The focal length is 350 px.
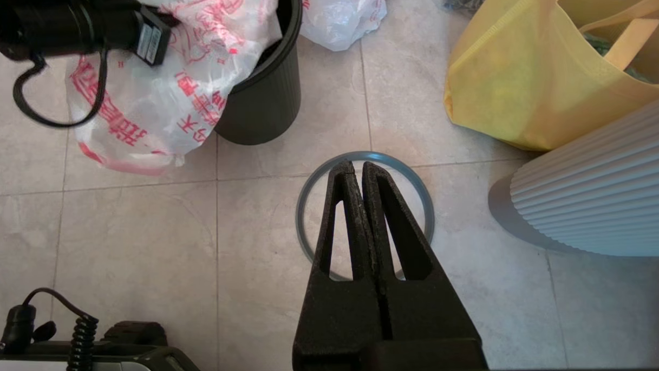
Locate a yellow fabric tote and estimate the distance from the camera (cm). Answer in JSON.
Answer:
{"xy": [515, 82], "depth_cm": 53.2}

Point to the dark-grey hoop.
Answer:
(307, 189)

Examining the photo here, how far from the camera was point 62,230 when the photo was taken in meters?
0.67

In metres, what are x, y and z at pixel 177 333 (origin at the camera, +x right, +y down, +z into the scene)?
(-0.274, 0.267, 0.624)

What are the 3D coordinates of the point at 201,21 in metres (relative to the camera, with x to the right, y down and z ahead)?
(-0.145, -0.185, 0.390)

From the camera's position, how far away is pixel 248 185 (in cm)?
67.4

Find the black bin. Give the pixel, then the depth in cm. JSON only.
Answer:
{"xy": [267, 98], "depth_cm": 51.2}

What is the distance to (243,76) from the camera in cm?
41.8

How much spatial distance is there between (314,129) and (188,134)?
0.992ft

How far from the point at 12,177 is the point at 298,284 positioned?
609 millimetres

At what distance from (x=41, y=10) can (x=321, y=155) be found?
0.46 m

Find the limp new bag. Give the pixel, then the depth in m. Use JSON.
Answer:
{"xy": [148, 98], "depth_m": 0.401}

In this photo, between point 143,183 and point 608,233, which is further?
point 143,183

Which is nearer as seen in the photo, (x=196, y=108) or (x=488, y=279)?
(x=196, y=108)

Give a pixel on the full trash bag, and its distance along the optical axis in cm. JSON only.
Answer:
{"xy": [342, 12], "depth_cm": 62.7}

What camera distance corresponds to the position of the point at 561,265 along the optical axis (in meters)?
0.63

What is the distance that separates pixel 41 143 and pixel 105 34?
0.50 metres

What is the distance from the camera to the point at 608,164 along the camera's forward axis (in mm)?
382

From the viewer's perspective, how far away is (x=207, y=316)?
2.060 feet

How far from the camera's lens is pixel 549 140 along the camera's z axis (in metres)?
0.53

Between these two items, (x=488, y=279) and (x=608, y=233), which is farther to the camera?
(x=488, y=279)

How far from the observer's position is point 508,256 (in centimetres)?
63.5
